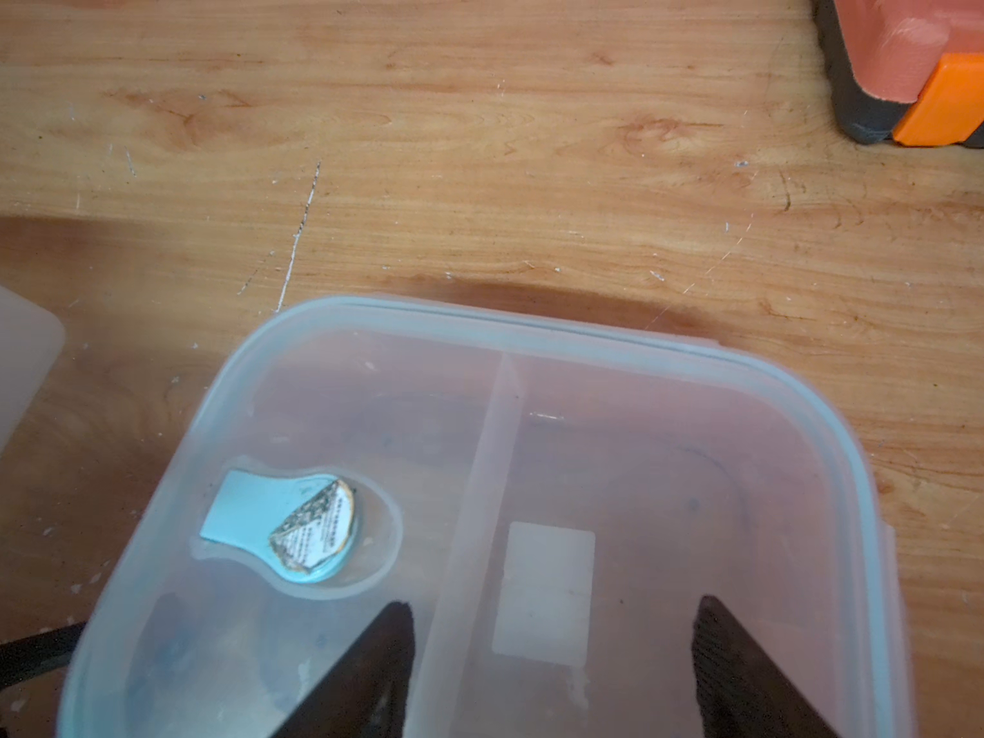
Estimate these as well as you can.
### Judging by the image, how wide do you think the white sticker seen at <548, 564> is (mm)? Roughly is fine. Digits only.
35

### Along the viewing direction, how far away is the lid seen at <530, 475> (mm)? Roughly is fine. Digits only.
187

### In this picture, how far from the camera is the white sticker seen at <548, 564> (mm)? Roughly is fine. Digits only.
173

